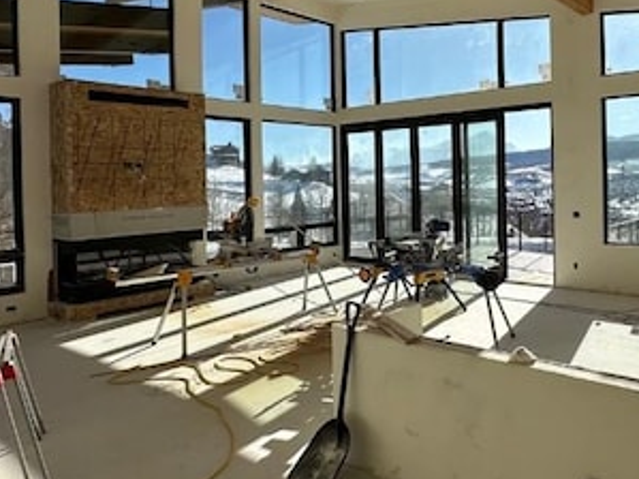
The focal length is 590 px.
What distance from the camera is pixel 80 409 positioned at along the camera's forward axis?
4079 mm

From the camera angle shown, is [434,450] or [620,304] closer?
[434,450]

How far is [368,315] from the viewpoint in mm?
3068

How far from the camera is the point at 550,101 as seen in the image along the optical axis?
6840 millimetres

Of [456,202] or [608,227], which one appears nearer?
[608,227]

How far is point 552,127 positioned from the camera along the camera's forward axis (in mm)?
6860

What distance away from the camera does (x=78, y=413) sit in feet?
13.2

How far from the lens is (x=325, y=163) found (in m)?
9.50

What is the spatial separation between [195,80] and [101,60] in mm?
1050

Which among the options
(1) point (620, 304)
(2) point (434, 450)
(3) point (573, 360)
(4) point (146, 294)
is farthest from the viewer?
(4) point (146, 294)

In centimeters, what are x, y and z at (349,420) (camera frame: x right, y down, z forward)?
(18, 87, 304)

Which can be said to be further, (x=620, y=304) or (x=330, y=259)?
(x=330, y=259)

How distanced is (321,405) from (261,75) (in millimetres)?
5764

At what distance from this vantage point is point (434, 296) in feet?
19.7

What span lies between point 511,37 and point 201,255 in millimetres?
4671

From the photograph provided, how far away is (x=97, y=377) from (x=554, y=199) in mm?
5217

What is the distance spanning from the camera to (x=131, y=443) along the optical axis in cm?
351

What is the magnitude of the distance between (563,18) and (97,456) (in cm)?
634

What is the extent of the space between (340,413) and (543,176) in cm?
527

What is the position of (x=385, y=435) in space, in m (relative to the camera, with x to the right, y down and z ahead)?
(0.34, 0.90, 2.87)

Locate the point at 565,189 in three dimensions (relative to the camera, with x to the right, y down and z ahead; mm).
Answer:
(3034, -616, 6824)

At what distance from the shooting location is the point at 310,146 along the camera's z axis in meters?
9.28

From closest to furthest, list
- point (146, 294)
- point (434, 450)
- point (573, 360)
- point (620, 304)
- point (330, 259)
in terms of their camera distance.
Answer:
point (434, 450), point (573, 360), point (620, 304), point (146, 294), point (330, 259)
